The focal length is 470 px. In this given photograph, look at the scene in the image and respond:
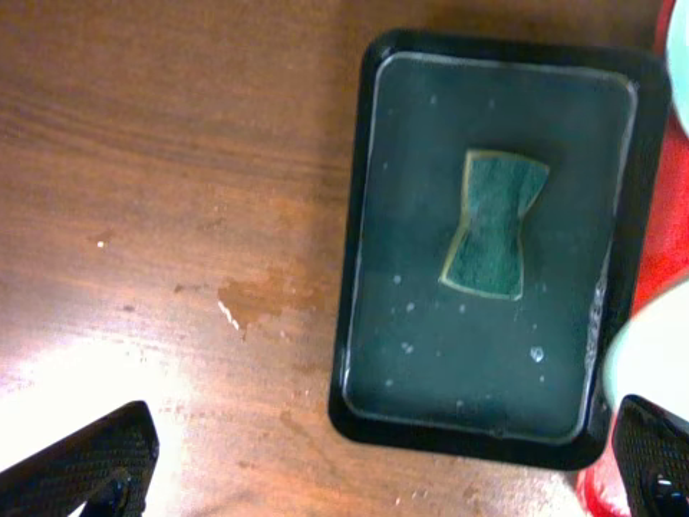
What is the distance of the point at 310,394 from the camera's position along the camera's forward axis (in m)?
0.362

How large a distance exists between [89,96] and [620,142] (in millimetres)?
383

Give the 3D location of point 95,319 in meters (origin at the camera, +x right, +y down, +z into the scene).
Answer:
(-0.194, 0.048, 0.385)

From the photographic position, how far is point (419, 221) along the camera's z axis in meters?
0.327

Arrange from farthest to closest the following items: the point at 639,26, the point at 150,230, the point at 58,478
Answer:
the point at 150,230 > the point at 639,26 > the point at 58,478

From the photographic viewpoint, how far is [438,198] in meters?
0.323

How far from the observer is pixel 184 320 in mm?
372

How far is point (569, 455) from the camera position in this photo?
310 mm

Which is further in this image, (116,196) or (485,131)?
(116,196)

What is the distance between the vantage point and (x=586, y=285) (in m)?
0.310

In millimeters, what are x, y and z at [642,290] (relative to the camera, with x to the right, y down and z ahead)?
(209, 23, 307)

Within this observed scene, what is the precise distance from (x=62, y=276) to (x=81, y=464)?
35.6 cm

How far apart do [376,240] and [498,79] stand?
13.7 centimetres

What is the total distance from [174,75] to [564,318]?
13.06 inches

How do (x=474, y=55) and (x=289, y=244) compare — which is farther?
(x=289, y=244)

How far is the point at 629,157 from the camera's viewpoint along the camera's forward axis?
29.4cm

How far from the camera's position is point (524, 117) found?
305 millimetres

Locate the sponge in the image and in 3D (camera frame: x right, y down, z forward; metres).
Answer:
(495,223), at (0.106, -0.025, 0.317)
